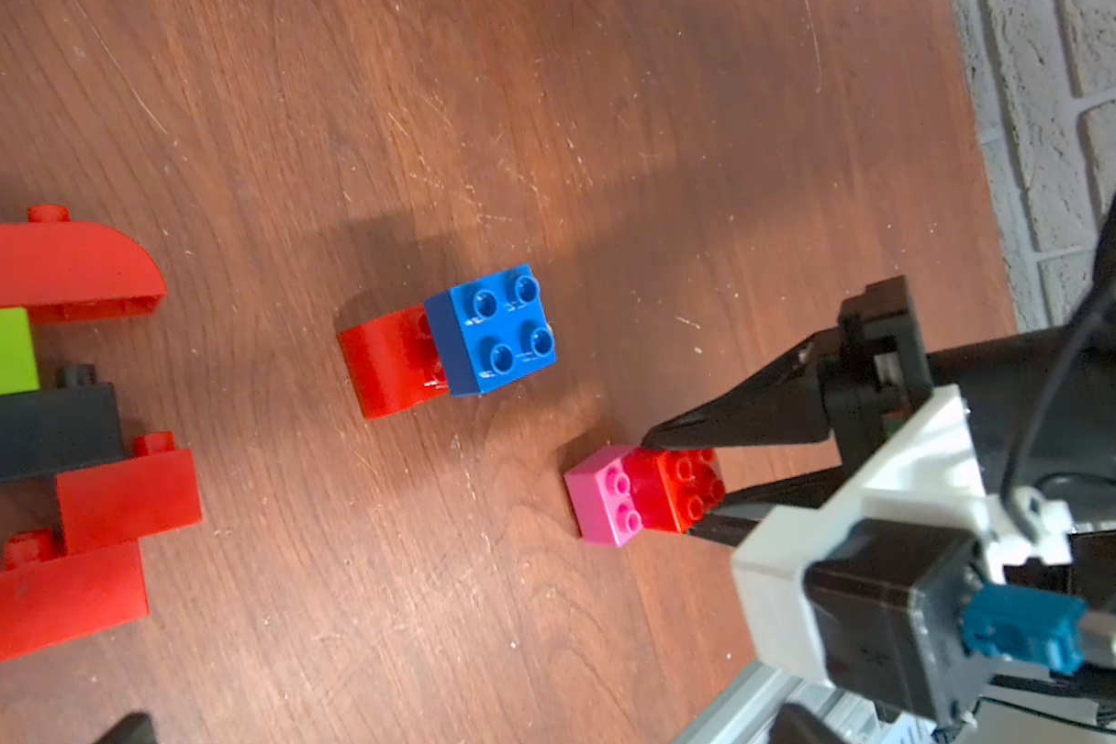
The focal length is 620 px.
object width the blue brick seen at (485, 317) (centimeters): 3.6
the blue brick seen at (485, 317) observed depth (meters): 0.184
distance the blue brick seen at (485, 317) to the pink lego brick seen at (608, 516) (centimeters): 11.9
